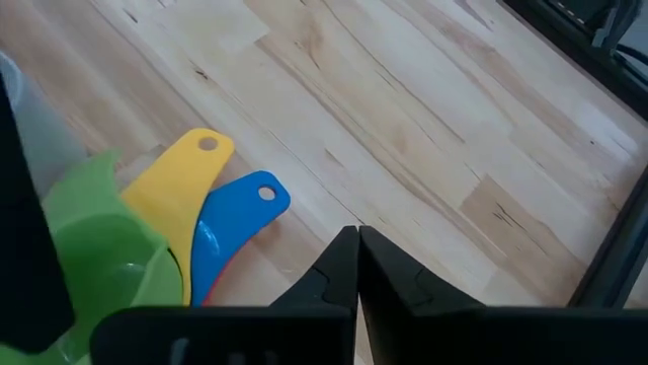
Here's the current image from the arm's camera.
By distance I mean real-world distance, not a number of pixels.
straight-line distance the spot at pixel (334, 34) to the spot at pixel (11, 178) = 26.9 centimeters
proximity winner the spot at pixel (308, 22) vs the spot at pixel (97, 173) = the spot at pixel (97, 173)
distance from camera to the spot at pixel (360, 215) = 24.2 centimeters
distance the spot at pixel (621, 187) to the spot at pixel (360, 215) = 24.6 centimeters
